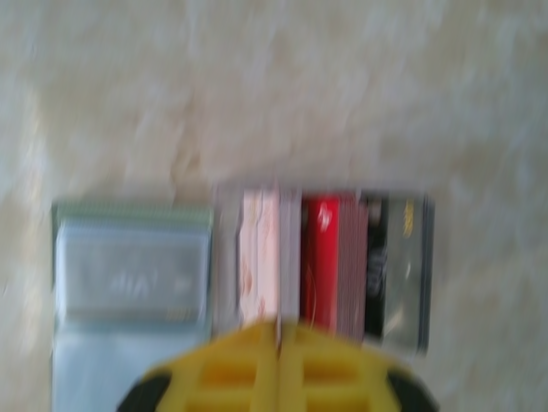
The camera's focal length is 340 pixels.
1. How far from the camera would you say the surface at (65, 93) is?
21.7 cm.
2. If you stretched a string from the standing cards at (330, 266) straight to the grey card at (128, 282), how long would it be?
13.2 cm.
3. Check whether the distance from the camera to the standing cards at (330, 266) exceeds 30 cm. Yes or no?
No.
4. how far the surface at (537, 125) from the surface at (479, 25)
9.1 cm.
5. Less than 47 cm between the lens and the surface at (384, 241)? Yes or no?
Yes.
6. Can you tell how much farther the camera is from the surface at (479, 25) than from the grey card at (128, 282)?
3.4 cm.
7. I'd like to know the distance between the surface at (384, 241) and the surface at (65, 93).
22.1 cm.
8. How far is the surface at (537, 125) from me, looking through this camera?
26.6 cm.
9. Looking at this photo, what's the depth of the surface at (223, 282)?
23.7 cm.
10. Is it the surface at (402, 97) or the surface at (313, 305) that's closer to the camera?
The surface at (313, 305).
